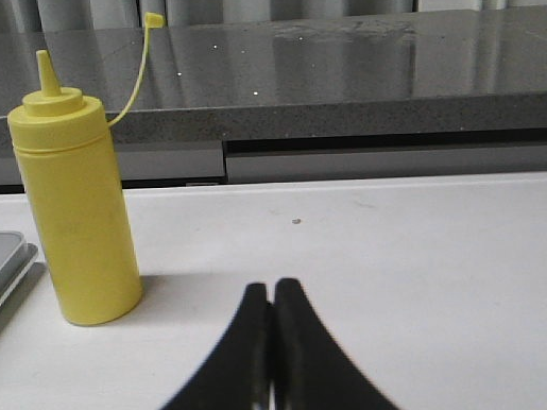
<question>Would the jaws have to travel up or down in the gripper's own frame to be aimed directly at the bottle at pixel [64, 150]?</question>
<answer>down</answer>
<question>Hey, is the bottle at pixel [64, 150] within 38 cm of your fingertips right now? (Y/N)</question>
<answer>Y</answer>
